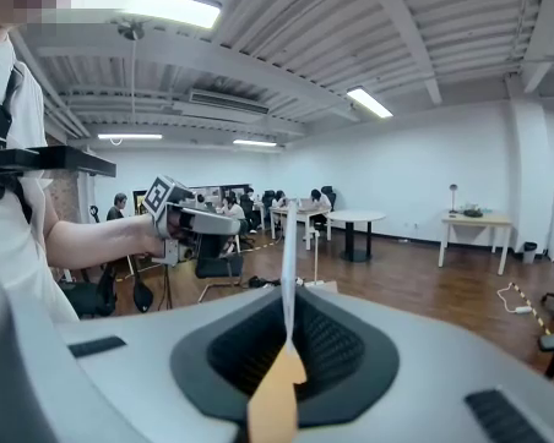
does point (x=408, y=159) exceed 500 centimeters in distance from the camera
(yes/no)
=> No.
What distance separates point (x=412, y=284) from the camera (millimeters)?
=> Looks like 2043 millimeters.
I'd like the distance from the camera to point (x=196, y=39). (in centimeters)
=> Its depth is about 133.5 centimeters.
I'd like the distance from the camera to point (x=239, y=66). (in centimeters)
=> Somewhere near 173.7 centimeters.
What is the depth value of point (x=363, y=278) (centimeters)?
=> The depth is 245.6 centimeters.
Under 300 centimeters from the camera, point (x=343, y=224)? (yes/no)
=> No.
